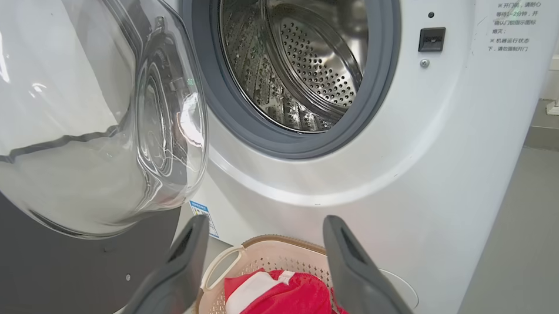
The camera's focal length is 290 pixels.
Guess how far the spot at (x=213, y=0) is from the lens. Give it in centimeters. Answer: Roughly 45.3 cm from the viewpoint.
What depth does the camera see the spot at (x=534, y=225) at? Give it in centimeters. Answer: Looks like 65.3 cm.
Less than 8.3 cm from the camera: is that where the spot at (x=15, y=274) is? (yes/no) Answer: No.
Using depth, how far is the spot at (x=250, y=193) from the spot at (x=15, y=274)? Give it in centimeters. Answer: Looks like 38.3 cm.
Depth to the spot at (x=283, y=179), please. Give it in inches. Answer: Estimated at 19.7 in.
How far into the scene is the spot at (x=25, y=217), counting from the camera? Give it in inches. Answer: About 7.5 in from the camera.
